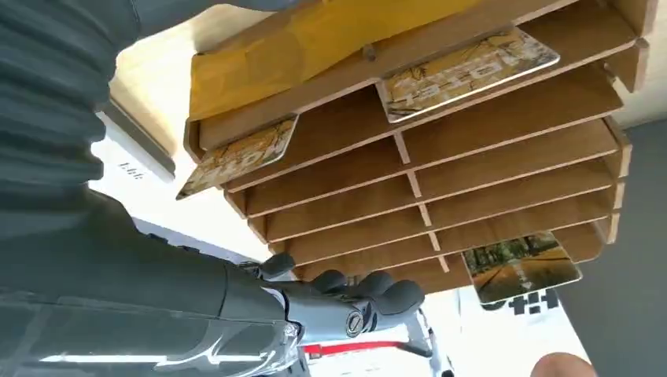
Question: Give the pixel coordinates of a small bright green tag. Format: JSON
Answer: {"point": null}

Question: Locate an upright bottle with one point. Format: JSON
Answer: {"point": null}

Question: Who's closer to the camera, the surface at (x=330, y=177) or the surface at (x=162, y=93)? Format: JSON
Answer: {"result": "surface at (x=330, y=177)"}

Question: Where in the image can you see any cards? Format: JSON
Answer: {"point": [469, 74]}

